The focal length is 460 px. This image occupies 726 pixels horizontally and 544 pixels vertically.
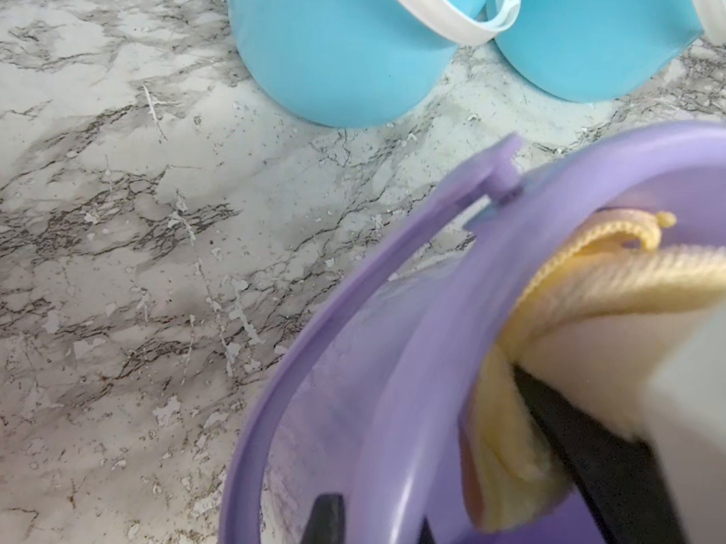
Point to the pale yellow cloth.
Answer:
(617, 276)

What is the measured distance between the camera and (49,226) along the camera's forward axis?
0.28 m

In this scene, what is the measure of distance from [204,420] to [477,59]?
1.145 feet

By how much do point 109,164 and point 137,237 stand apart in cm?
5.3

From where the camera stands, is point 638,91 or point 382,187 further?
point 638,91

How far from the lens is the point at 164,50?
335mm

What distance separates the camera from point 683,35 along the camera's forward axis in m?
0.32

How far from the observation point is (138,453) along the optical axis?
0.26m

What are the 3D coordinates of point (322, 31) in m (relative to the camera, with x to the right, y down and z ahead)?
(-0.022, -0.123, 0.247)

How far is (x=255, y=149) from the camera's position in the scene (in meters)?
0.33

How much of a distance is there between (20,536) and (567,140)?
1.485 feet

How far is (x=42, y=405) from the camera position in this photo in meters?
0.25

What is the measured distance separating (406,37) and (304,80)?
0.249 feet

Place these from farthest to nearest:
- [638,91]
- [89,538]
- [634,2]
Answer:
[638,91]
[634,2]
[89,538]

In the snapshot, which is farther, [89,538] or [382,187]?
[382,187]

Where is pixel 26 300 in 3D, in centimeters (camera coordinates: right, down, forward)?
(-19.5, 1.5, 26.4)

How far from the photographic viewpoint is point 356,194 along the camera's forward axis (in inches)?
13.16

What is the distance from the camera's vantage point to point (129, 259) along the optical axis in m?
0.28
